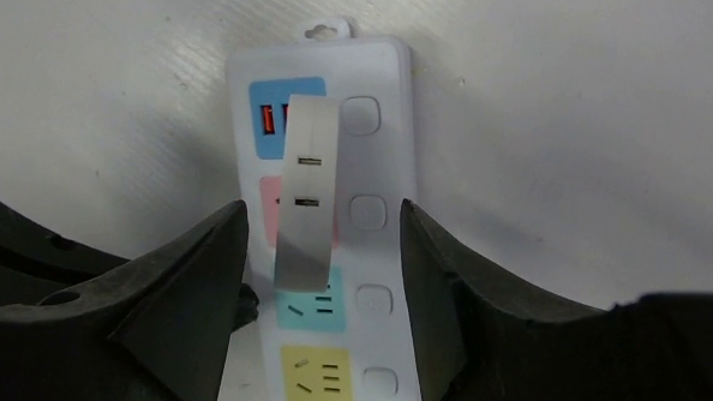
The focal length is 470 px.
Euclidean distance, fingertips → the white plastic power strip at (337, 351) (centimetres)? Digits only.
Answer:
10.1
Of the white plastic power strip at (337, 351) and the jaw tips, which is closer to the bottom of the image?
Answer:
the white plastic power strip at (337, 351)
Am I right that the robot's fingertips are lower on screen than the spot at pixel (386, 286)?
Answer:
no
